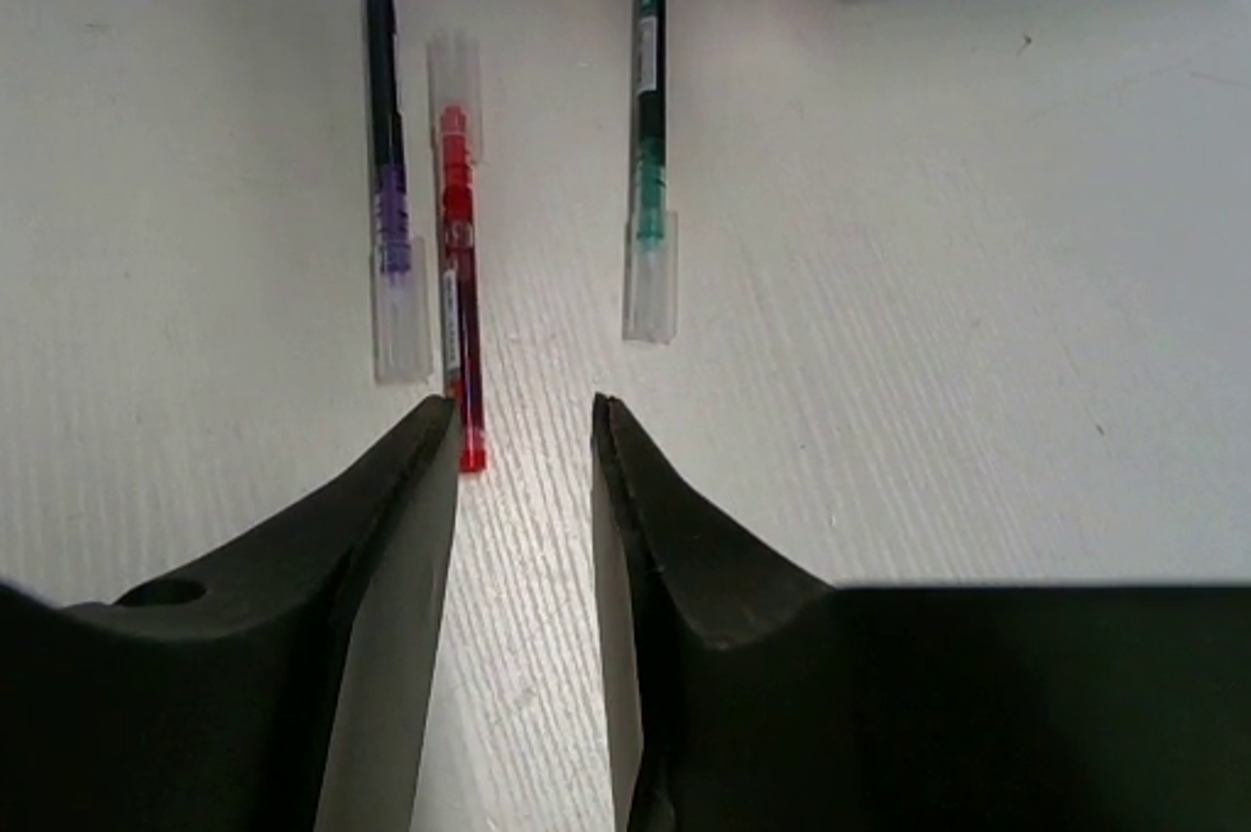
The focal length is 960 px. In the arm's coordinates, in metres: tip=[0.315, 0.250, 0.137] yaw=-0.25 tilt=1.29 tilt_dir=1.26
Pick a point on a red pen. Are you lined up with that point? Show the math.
Red pen: at (451, 55)
Spot straight below the gripper: (446, 547)
Error right in the picture ~ -0.008 m
Error up in the picture ~ 0.156 m
Picture right, in the arm's axes = (cos(yaw), sin(yaw)) = (cos(-0.25), sin(-0.25)) = (0.969, -0.247)
Picture up, in the arm's axes = (-sin(yaw), cos(yaw)) = (0.247, 0.969)
Move = error right * picture right + error up * picture up = -0.008 * (0.969, -0.247) + 0.156 * (0.247, 0.969) = (0.031, 0.153) m
Goal = tip + move = (0.315, 0.250) + (0.031, 0.153) = (0.346, 0.403) m
Distance to move = sqrt(0.031**2 + 0.153**2) = 0.156 m
Lined up (within 0.02 m)? 0.156 >= 0.02, so no
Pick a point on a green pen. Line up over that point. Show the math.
Green pen: at (652, 226)
Spot straight below the gripper: (446, 547)
Error right in the picture ~ 0.057 m
Error up in the picture ~ 0.099 m
Picture right, in the arm's axes = (cos(yaw), sin(yaw)) = (cos(-0.25), sin(-0.25)) = (0.969, -0.247)
Picture up, in the arm's axes = (-sin(yaw), cos(yaw)) = (0.247, 0.969)
Move = error right * picture right + error up * picture up = 0.057 * (0.969, -0.247) + 0.099 * (0.247, 0.969) = (0.080, 0.082) m
Goal = tip + move = (0.315, 0.250) + (0.080, 0.082) = (0.395, 0.332) m
Distance to move = sqrt(0.080**2 + 0.082**2) = 0.115 m
Lined up before the move (within 0.02 m)? 0.115 >= 0.02, so no
